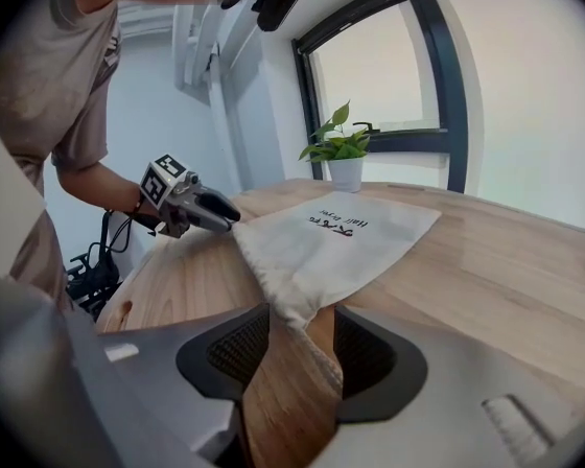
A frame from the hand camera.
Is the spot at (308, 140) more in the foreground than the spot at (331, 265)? No
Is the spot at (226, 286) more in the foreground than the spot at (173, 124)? Yes
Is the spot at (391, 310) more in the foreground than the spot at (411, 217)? Yes
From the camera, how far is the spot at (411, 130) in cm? Roughly 55.9 centimeters
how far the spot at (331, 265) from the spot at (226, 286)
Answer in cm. Roughly 12.8 centimeters
